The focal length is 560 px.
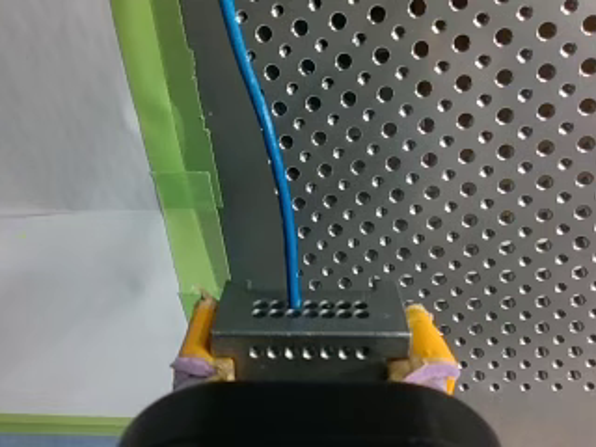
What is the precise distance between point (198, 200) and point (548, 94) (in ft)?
0.685

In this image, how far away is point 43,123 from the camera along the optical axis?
1.184 ft

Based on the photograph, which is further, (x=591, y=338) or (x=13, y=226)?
(x=13, y=226)

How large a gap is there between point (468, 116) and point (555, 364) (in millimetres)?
178

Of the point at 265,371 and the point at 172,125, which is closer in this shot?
the point at 265,371

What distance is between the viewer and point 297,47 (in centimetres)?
29.9

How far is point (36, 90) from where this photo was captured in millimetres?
351

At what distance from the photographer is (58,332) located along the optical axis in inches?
17.65

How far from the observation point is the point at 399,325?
11.4cm

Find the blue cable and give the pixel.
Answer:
(274, 159)

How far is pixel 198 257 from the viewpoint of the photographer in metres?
0.377

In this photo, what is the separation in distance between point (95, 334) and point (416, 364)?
0.377 m

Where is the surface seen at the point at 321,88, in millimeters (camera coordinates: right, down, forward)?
(13, -73, 307)

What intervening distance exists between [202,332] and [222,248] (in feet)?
0.830

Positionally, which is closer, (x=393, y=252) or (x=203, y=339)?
(x=203, y=339)

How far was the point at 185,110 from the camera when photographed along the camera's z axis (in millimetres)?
329

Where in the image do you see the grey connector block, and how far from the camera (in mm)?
[308,330], 112 mm

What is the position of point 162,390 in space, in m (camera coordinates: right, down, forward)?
(-0.109, 0.135, 0.451)

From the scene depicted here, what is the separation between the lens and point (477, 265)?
338 mm
